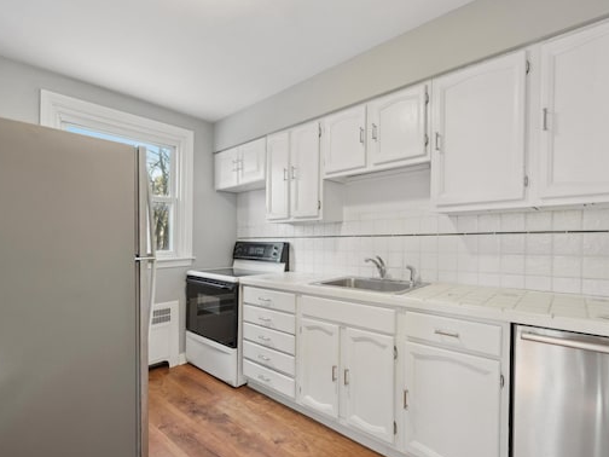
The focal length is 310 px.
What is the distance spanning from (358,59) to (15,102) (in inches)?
96.5

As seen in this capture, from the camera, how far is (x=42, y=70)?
2193 mm

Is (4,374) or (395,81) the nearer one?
(4,374)

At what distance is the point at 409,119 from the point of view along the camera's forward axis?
204 centimetres

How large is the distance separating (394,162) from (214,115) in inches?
79.4

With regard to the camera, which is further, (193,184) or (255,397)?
(193,184)

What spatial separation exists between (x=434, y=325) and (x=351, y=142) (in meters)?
1.34

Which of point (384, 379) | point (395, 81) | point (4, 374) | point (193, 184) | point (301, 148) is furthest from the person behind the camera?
point (193, 184)

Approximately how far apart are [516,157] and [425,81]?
2.26 feet

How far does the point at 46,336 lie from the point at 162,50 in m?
1.89

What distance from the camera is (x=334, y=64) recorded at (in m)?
2.38

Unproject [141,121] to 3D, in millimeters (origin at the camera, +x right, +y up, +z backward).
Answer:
(-1509, 985, -2772)

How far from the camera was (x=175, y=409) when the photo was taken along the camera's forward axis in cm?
215

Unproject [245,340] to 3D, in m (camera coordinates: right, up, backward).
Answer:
(-0.49, -0.90, -2.47)

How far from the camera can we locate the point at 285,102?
8.90 ft

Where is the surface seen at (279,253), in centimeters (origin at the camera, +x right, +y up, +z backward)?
(-25, -24, -299)

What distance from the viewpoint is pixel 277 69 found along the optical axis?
2.40 metres

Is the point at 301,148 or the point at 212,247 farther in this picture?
the point at 212,247

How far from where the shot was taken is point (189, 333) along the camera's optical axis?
2.95 metres

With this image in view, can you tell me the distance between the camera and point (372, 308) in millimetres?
1806

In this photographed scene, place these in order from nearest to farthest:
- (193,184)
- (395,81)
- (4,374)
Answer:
(4,374) < (395,81) < (193,184)

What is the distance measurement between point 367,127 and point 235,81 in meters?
1.16

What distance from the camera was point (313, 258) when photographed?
288cm
